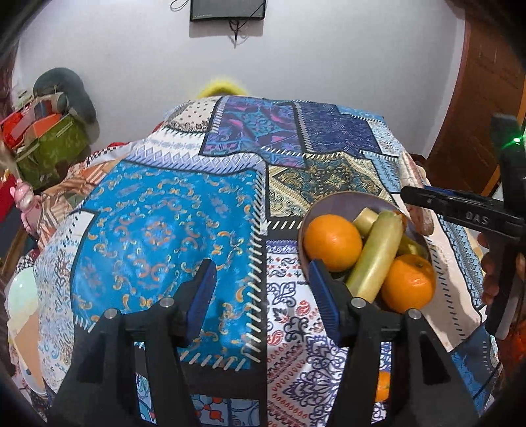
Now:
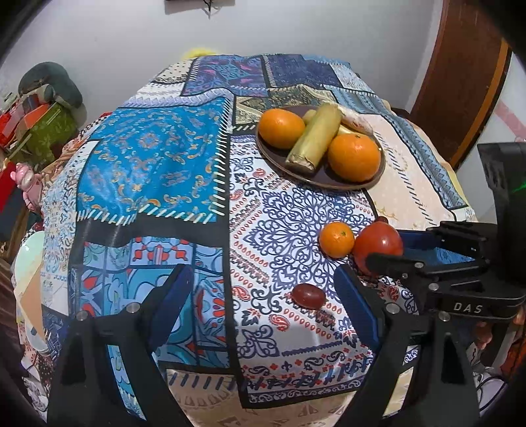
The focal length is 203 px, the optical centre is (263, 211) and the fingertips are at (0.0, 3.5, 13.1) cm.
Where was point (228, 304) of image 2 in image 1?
out of view
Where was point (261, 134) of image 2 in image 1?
[307, 248]
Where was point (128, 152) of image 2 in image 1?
[131, 249]
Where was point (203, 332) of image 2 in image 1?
out of view
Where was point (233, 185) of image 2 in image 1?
[271, 324]
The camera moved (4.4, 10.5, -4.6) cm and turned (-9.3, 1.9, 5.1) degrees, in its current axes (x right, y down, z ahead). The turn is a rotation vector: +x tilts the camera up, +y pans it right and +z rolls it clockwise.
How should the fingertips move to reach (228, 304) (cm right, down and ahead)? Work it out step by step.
In image 1: out of view, so can't triangulate
Depth by eye: about 14.5 cm
Right of the camera: about -2.8 cm
Down from the camera: about 7.2 cm
From the fingertips = (right, down, depth) - fingertips = (-2.8, 7.2, 14.5) - (0.0, 3.5, 13.1) = (-2.8, 3.7, 1.4) cm
Would the fingertips close on that exact spot? no
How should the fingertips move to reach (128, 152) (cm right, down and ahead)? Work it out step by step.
In image 1: (131, 249)
Lens distortion: too large to triangulate
Depth by eye: about 22.6 cm
Right of the camera: about -18.8 cm
Down from the camera: about -8.2 cm
From the fingertips = (right, down, depth) - fingertips = (-18.8, -8.2, 22.6) - (0.0, 3.5, 13.1) = (-18.8, -11.7, 9.5) cm
Would the fingertips close on that exact spot? no
